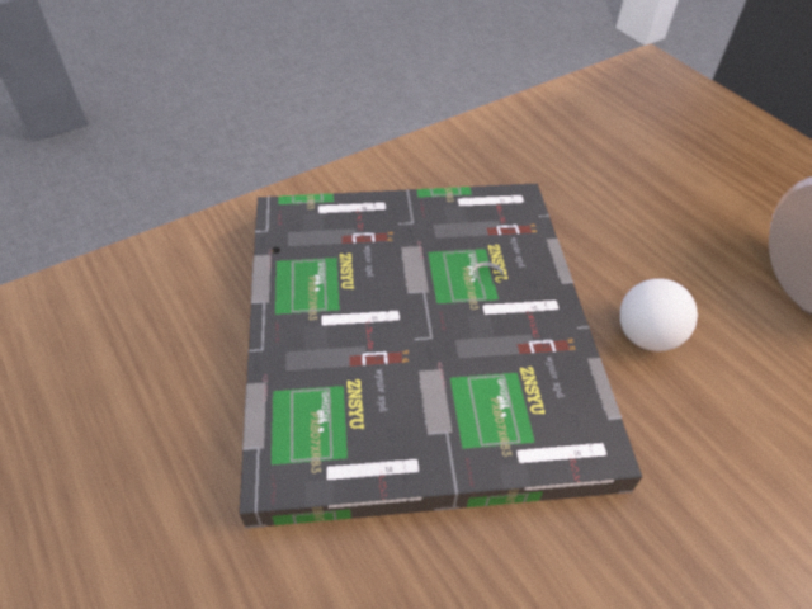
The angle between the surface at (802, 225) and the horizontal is 90 degrees.
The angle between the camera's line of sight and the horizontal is 50 degrees.
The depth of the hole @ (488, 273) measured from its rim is 0.3 centimeters.
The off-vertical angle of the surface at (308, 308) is 90 degrees.
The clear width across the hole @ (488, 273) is 1.8 centimeters.
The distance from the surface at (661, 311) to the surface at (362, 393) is 16.2 centimeters.
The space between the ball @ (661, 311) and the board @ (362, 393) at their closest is 1.9 centimeters.
